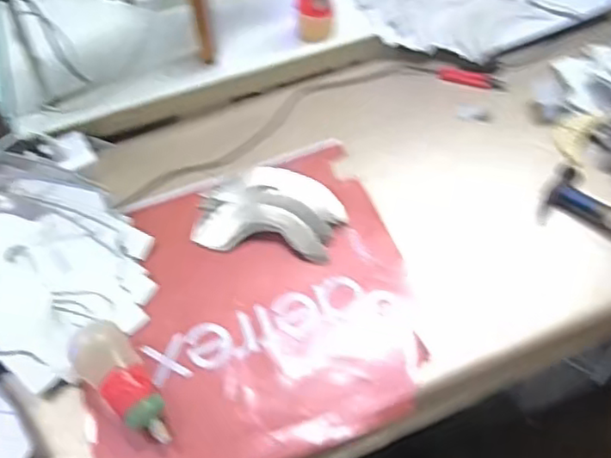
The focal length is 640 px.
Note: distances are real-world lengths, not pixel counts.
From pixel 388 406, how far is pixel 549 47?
2.125ft

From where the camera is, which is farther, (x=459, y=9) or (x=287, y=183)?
(x=459, y=9)

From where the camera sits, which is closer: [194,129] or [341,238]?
[341,238]

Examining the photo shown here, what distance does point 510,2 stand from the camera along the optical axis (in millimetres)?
1025

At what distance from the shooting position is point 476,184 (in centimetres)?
88.6

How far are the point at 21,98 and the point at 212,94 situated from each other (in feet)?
0.93

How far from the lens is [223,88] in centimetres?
101.1

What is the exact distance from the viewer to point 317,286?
802mm

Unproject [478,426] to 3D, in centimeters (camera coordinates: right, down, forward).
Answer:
(34.3, 39.2, 128.1)

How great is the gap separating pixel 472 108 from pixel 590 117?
0.533ft

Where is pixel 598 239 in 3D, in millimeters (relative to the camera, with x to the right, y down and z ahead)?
(367, 13, 807)

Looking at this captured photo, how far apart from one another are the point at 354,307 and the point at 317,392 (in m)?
0.12

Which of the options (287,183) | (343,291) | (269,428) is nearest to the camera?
(269,428)

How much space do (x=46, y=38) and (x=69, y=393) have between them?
19.81 inches

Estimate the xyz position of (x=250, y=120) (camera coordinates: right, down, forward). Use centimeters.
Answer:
(-8.4, -16.5, 98.7)

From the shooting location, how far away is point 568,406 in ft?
3.00

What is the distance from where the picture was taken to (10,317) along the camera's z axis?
30.08 inches

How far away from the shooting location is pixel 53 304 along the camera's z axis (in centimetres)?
78.3

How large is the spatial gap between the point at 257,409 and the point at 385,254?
25.4cm

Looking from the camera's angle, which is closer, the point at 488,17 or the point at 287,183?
the point at 287,183

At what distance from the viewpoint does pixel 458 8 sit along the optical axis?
1.04 metres

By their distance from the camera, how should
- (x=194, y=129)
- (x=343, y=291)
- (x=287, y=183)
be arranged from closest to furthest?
(x=343, y=291), (x=287, y=183), (x=194, y=129)

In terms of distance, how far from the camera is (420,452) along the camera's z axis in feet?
4.27
